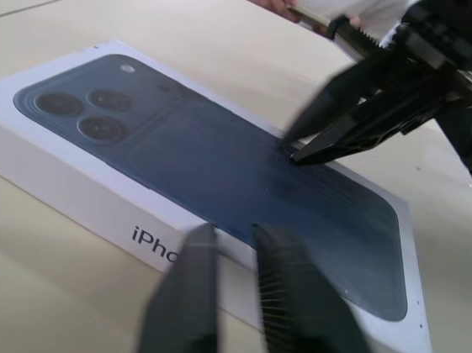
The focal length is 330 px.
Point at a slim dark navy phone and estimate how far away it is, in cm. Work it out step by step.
Location: (154, 129)
Edges: (58, 75), (402, 270)
Size in pixels = sqrt((402 - 58)**2 + (270 - 75)**2) = 395 px
Real size ~ 16.3 cm
Distance = focal length * real size / size in pixels = 330 * 16.3 / 395 = 13.6 cm
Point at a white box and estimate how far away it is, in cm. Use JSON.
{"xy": [21, 150], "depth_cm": 11.3}
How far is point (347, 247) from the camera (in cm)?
12.9
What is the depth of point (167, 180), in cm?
11.6
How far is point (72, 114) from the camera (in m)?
0.124
